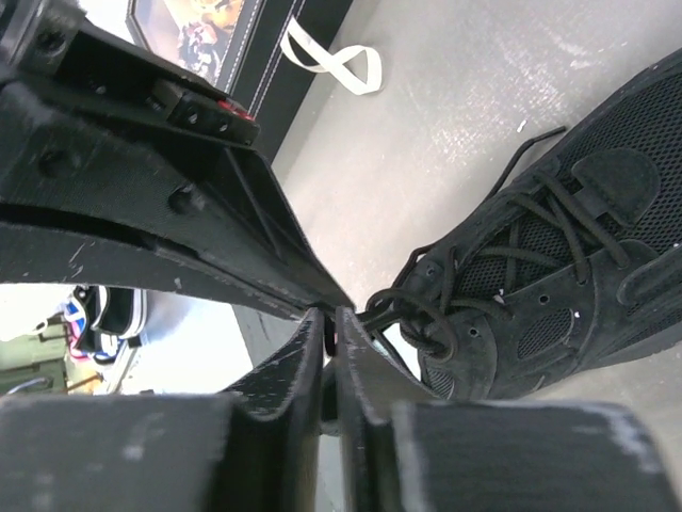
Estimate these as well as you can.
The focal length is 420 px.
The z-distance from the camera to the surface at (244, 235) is 0.134 meters.
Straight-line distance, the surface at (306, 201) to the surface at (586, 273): 0.298 meters.
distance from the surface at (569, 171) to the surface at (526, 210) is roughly 0.022 meters
